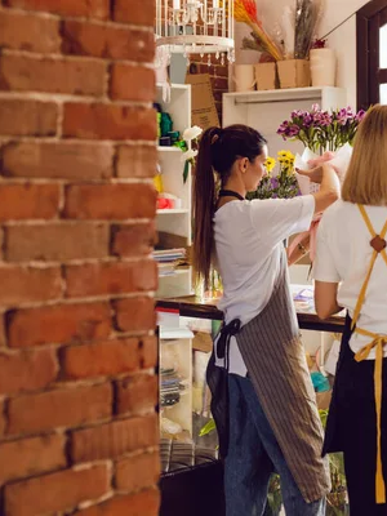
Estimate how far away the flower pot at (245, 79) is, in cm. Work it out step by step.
Endpoints: (244, 64), (244, 92)
Real span ≈ 18.5 cm
Span in pixels = 92 - 64 = 28 px
Focal length ≈ 950 px
Depth = focal length × real span / span in pixels = 950 × 18.5 / 28 = 627.7 cm
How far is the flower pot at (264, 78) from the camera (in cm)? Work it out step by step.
Endpoints: (265, 62), (265, 90)
Real span ≈ 18.0 cm
Span in pixels = 90 - 62 = 28 px
Depth = focal length × real span / span in pixels = 950 × 18.0 / 28 = 610.7 cm
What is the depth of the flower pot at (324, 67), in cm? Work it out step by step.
Endpoints: (323, 47), (323, 86)
Real span ≈ 24.2 cm
Span in pixels = 86 - 47 = 39 px
Depth = focal length × real span / span in pixels = 950 × 24.2 / 39 = 589.5 cm
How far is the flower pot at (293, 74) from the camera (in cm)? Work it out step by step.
Endpoints: (277, 73), (309, 73)
Real span ≈ 20.7 cm
Span in pixels = 309 - 277 = 32 px
Depth = focal length × real span / span in pixels = 950 × 20.7 / 32 = 614.5 cm
